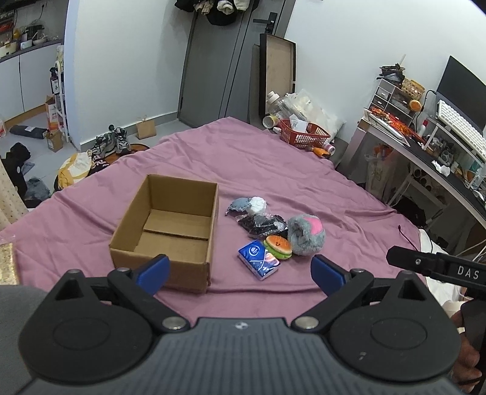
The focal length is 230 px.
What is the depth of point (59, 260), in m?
0.326
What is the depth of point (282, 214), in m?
0.538
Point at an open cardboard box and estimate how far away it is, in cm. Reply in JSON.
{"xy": [169, 225], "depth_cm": 45.1}
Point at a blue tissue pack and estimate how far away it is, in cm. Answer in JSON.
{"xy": [258, 263], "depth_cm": 39.9}
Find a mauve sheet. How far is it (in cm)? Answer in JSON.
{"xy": [304, 194], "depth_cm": 61.5}
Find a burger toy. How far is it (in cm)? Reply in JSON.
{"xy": [278, 247], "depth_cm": 42.4}
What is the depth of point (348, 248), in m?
0.493
